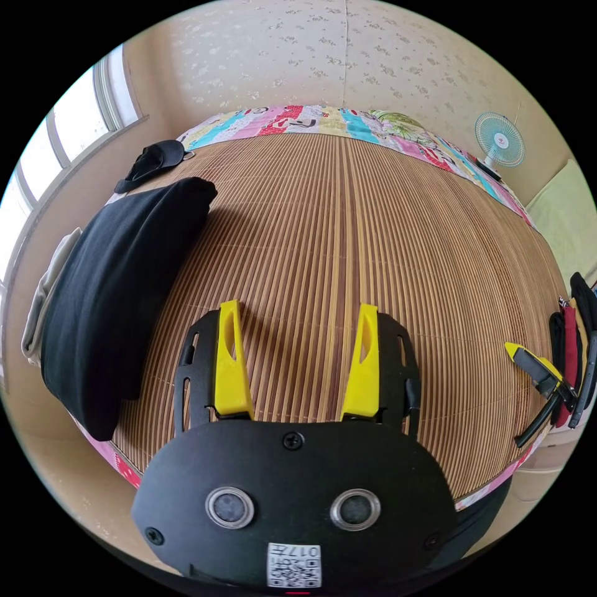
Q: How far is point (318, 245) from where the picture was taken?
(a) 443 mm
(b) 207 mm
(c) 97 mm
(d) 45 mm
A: b
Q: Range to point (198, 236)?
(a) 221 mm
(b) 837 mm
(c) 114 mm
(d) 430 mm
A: a
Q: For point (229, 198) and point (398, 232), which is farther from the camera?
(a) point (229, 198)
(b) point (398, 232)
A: a
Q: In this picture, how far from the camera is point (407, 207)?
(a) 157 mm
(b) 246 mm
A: b
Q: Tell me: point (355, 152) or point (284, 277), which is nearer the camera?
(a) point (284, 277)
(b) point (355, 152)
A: a
